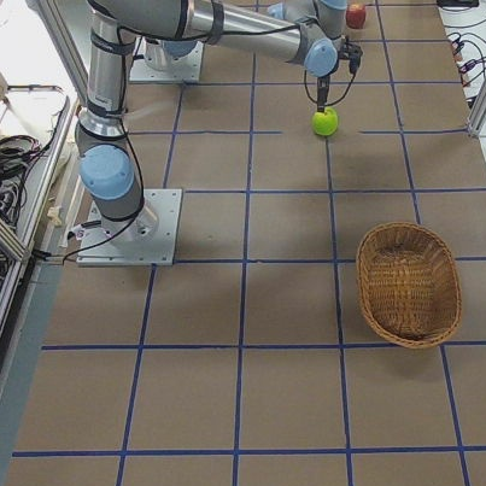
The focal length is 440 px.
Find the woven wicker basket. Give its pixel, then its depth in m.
(409, 281), 1.127 m
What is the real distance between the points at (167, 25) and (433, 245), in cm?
77.0
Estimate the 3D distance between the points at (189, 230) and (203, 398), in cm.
47.3
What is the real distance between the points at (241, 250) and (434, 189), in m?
0.590
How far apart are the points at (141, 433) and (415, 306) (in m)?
0.697
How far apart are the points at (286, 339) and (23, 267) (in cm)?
149.6
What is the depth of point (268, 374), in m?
1.029
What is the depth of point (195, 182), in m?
1.314
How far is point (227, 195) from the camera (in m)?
1.297
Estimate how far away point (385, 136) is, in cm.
140.8
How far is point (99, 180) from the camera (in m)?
1.017
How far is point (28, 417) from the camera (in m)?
0.981
